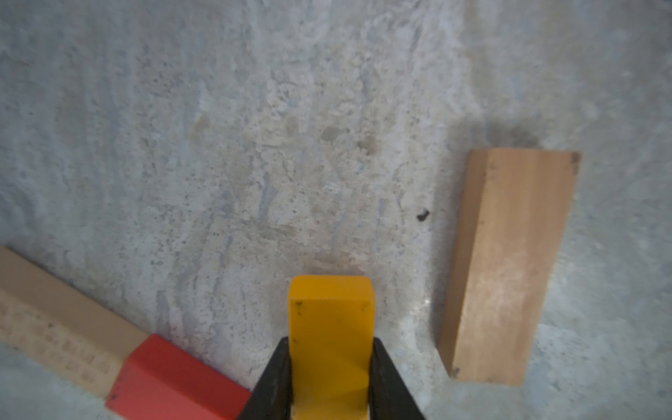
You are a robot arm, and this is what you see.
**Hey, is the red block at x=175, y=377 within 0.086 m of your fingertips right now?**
yes

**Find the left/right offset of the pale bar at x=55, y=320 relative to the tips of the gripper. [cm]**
It's 10.6 cm to the left.

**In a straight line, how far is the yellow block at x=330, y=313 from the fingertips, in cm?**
Around 3.0 cm, I'd say.

